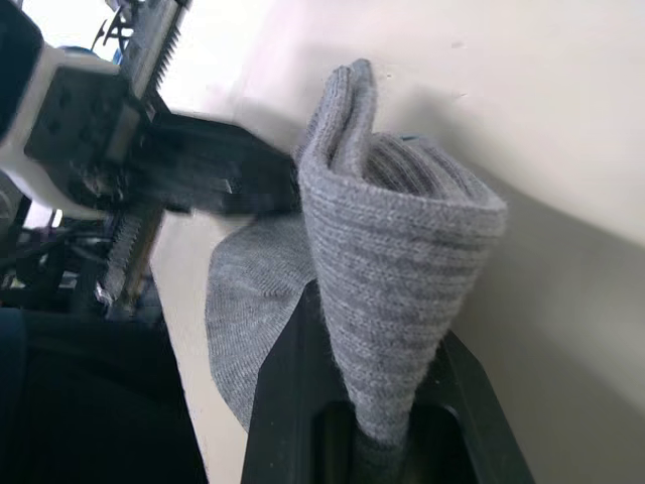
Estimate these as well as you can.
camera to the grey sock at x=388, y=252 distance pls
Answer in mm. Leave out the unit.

51

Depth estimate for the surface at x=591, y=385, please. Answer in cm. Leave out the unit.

7.1

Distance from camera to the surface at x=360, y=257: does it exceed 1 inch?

yes

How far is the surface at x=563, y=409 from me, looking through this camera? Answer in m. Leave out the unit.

0.073

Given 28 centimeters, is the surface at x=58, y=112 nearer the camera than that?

yes

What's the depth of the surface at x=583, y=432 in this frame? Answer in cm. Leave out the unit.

7.0

